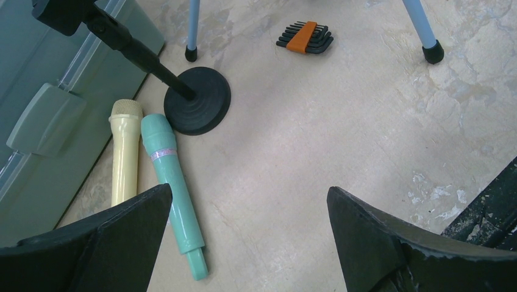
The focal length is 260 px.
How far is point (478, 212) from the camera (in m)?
0.282
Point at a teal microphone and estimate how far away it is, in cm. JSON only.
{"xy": [158, 138], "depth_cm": 36.8}
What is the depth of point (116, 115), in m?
0.388
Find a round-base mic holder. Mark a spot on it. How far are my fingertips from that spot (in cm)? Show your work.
Where the fingertips would meet: pixel (248, 190), depth ≈ 14.8 cm
Round-base mic holder: pixel (194, 115), depth ≈ 38.6 cm
Ahead = object depth − fingertip depth = 38.6 − 14.8 = 23.8 cm
Right of the fingertips ≈ -9.1 cm
Down from the fingertips ≈ -7.0 cm
Straight-line distance = √(ahead² + right² + down²) = √(23.8² + (-9.1)² + (-7.0)²) = 26.4 cm
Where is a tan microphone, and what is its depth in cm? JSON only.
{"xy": [126, 112], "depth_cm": 39.2}
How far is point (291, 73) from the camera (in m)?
0.376
